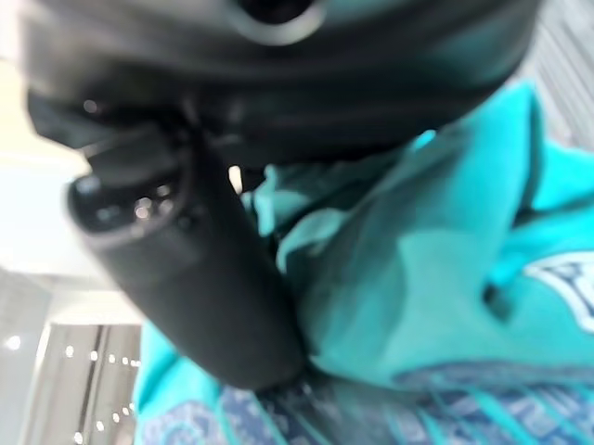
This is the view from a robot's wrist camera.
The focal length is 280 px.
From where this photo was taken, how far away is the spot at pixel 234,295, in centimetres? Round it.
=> About 7 centimetres.
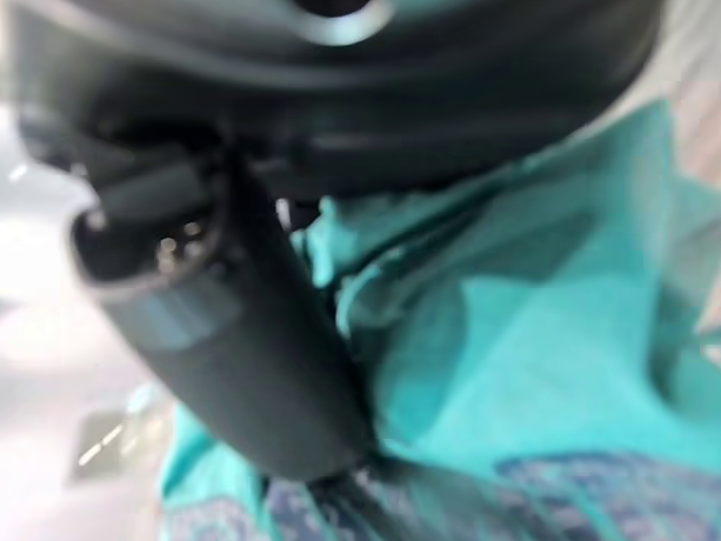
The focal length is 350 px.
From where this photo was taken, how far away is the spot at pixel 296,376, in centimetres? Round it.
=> About 7 centimetres.
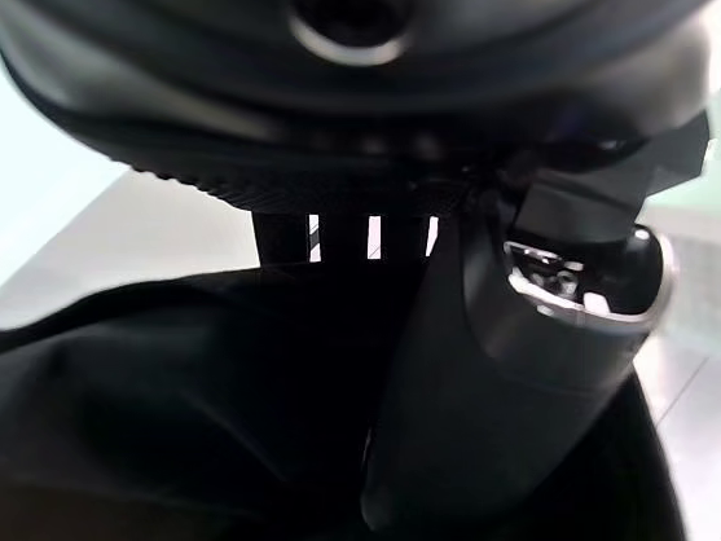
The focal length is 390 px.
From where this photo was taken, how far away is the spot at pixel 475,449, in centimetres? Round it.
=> About 7 centimetres.
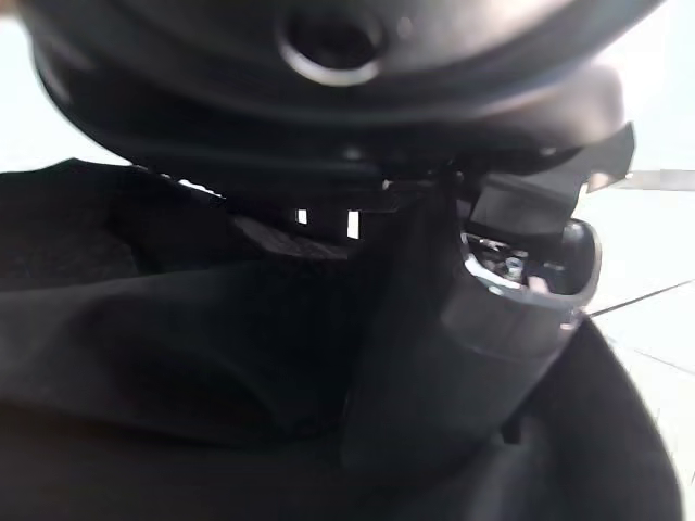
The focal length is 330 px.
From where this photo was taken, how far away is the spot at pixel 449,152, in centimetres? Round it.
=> About 7 centimetres.
